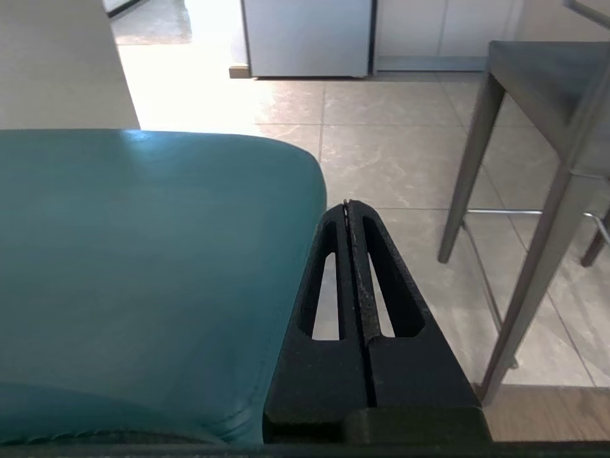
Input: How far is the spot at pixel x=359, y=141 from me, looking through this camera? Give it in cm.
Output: 171.4 centimetres
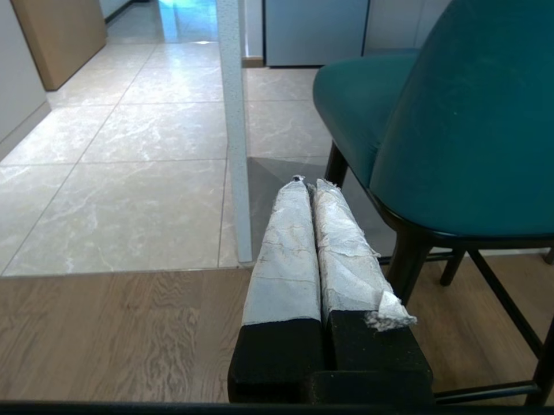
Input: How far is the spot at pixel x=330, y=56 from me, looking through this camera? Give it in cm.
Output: 251.2 centimetres
